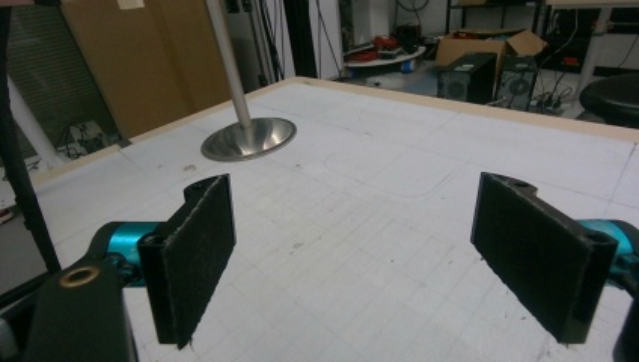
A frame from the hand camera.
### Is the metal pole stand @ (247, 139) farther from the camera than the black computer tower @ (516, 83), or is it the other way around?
the black computer tower

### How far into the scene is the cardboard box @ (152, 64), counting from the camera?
165.3 centimeters

